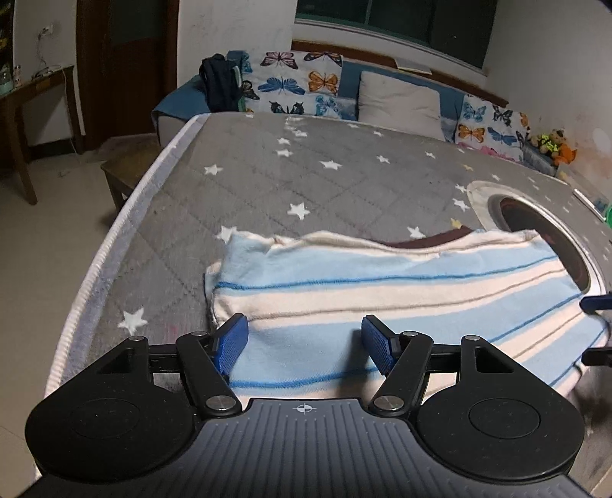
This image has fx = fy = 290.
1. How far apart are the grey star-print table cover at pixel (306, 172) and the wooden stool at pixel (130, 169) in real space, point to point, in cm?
Approximately 81.6cm.
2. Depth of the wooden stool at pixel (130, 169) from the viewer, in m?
Approximately 0.850m.
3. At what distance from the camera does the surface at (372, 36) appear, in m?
Approximately 1.882m.
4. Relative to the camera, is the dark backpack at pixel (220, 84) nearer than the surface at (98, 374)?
No.
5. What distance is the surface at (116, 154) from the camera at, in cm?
Approximately 173.9cm.
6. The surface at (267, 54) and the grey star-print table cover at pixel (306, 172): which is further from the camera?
The surface at (267, 54).
